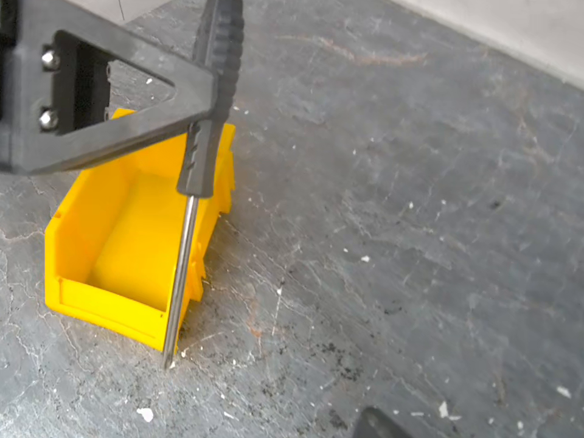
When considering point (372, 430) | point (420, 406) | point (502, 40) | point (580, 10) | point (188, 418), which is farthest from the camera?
point (502, 40)

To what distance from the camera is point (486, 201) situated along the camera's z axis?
0.43 meters

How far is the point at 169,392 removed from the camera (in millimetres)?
313

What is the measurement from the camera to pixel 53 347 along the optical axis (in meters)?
0.32

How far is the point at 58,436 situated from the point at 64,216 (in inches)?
6.27

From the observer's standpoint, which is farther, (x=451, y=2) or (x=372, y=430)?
(x=451, y=2)

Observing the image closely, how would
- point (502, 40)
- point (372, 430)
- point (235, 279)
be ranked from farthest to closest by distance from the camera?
1. point (502, 40)
2. point (235, 279)
3. point (372, 430)

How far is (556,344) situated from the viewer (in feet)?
1.21

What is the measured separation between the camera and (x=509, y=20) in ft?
1.84

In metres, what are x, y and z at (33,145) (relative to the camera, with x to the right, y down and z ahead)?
(-0.094, -0.025, 0.129)

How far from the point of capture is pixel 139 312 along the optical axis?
29.9 cm

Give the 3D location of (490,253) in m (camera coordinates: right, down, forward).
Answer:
(0.148, 0.024, 0.405)

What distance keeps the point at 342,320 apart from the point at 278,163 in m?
0.16

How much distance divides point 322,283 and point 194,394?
0.14 metres

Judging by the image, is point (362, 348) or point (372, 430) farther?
point (362, 348)

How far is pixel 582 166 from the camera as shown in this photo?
1.511 feet

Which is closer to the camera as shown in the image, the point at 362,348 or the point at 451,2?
the point at 362,348

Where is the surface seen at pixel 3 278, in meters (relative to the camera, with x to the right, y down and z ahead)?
(-0.279, 0.059, 0.343)

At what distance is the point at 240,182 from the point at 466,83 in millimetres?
268

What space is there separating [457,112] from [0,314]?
0.49 meters

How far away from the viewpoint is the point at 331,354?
0.34 m

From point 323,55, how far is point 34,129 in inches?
18.26

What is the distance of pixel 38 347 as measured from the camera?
1.037 ft
